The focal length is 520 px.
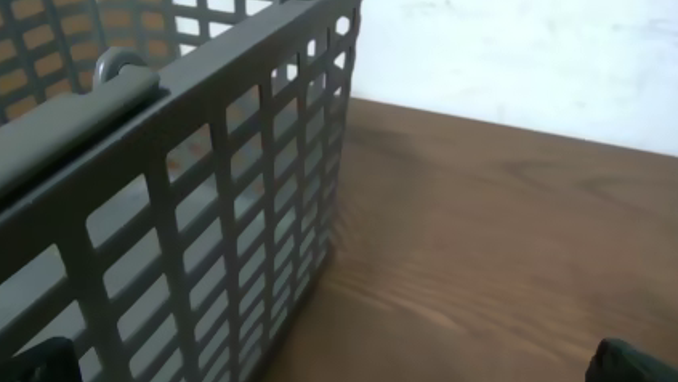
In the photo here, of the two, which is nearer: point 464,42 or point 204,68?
point 204,68

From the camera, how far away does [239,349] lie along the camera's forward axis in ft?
0.957

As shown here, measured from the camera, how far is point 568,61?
600 millimetres

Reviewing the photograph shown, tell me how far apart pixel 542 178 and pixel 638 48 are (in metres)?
0.177

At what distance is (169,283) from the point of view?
195mm

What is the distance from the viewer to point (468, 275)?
17.98 inches

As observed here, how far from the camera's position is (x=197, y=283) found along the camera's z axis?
8.58 inches

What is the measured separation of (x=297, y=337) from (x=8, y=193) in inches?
12.69

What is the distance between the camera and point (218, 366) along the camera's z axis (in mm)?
272

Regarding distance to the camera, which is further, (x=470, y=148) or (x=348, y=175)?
(x=470, y=148)

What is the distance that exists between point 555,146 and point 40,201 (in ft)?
2.014

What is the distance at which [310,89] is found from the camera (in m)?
0.271

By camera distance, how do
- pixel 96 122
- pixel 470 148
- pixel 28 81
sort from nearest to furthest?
pixel 96 122 → pixel 28 81 → pixel 470 148

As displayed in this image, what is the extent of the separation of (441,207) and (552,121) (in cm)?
22.3

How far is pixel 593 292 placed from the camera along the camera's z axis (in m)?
0.442

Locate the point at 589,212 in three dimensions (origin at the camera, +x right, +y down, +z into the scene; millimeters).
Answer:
(252, 22, 526)

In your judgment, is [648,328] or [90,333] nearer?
[90,333]

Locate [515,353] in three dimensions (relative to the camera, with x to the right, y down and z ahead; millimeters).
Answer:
(132, 122, 392)

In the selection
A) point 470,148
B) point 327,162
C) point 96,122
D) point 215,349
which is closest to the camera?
point 96,122

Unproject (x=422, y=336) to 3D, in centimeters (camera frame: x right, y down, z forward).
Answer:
(6.4, 11.2, 40.4)

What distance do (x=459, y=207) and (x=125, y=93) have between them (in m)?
0.444

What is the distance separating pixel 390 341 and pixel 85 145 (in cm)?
32.3

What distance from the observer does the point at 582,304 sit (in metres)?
0.432
